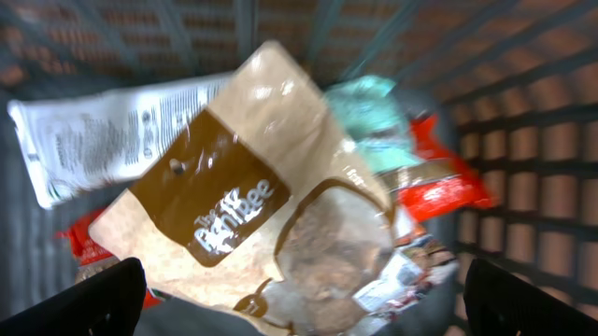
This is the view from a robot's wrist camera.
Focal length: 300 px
does the point at (521, 317) sit further than 10 cm away from the lens
Return a boolean.
=> False
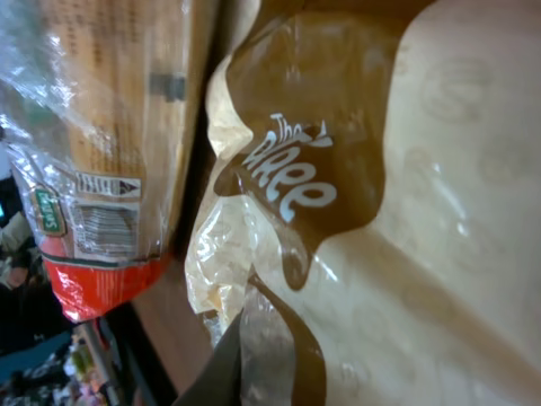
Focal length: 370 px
does the point at (104, 124) sit further than 26 cm away from the lens
Return a boolean.
=> False
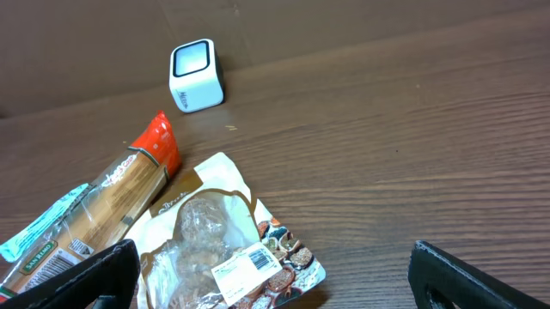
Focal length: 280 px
does the point at (284, 278) sit further than 8 cm away from the lens
Return a boolean.
=> True
